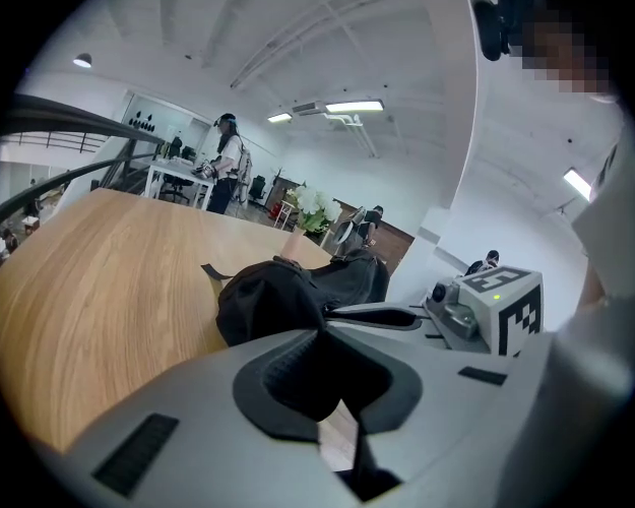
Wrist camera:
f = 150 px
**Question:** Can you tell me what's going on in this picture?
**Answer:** A wide-angle view from a grey gripper with black jaws shows a black fabric bag on a wooden table, with white flowers and several people in a bright, white-walled room behind it.

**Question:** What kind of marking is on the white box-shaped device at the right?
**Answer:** It has black-and-white square marker patterns, like blocky coded tags.

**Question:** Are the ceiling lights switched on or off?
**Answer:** The long ceiling lights are switched on and glowing white.

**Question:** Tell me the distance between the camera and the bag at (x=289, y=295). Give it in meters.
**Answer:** approximately 0.12 meters

